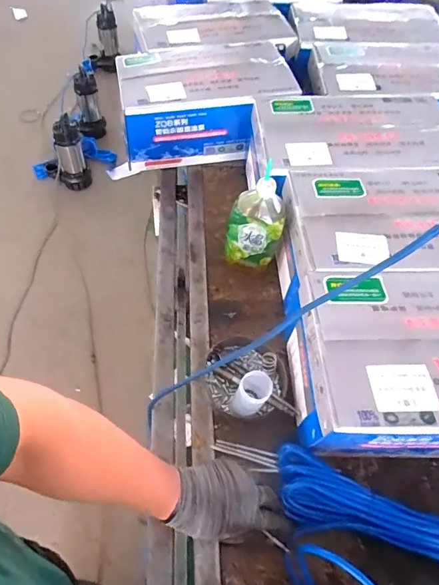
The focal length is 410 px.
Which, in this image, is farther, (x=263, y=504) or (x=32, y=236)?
(x=32, y=236)

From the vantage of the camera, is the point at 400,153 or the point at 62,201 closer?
the point at 400,153

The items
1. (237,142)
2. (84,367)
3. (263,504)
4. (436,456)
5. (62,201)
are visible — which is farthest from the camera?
(62,201)

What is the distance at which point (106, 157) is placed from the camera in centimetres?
204.1

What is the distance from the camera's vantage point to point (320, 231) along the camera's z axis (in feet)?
2.277

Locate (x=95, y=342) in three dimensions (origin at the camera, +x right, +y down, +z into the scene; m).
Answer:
(-0.520, 0.205, 1.652)

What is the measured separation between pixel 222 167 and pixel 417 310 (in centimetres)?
58.2

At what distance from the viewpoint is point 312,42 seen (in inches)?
41.18

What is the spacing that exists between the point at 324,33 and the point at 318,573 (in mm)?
1162

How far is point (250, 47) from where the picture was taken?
1.012 m

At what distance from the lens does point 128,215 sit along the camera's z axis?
193.7cm

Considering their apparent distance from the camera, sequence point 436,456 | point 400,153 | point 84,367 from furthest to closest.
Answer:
point 84,367 > point 400,153 > point 436,456

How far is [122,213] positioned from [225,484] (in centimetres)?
161.0

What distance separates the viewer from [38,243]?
2135 millimetres

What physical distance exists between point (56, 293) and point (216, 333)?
1.267 m

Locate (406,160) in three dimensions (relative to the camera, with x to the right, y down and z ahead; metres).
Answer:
(0.351, -0.254, 0.808)

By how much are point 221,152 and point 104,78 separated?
172.3cm

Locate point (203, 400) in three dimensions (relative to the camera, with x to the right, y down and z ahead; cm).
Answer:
(-3.0, 18.1, 69.4)

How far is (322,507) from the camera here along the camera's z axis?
23.83 inches

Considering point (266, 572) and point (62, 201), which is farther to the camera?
point (62, 201)

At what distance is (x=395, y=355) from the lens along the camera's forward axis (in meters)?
0.583

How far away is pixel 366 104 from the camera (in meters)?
0.886

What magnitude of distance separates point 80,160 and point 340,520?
5.692ft
